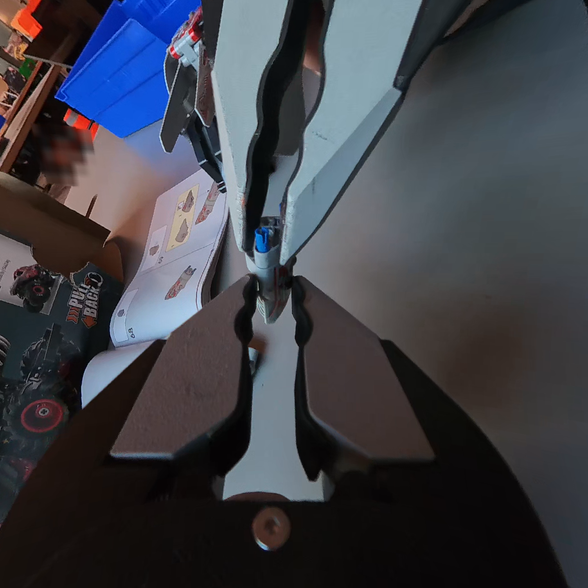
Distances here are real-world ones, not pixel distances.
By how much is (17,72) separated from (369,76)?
18.202ft

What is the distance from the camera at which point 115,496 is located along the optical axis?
54 mm

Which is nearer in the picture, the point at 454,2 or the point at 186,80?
the point at 454,2

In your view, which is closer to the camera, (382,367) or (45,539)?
(45,539)

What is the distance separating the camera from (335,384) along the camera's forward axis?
80 mm

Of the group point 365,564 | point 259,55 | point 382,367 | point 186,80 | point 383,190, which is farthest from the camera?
point 186,80

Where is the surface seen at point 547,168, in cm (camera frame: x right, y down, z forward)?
(11.2, -5.5, 15.0)

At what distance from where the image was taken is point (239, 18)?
10.9cm

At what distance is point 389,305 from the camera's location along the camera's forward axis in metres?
0.163

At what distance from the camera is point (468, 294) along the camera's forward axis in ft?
0.479

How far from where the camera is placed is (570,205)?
0.456ft

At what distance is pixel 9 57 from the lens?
13.392 feet

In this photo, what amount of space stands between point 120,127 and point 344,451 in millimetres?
634

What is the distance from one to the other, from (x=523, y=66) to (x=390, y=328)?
0.153 meters

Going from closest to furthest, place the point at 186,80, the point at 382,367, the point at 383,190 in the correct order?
the point at 382,367, the point at 383,190, the point at 186,80

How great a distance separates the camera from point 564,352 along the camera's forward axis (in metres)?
0.120

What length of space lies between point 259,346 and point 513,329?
0.131 m

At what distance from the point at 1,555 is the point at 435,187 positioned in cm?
20.4

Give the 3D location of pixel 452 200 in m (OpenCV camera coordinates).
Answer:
(0.080, -0.047, 0.168)

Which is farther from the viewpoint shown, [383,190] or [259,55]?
[383,190]

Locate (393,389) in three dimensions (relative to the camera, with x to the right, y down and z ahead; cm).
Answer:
(2.5, 2.4, 7.9)

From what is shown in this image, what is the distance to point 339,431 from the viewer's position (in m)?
0.068

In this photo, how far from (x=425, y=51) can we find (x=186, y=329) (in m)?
0.105
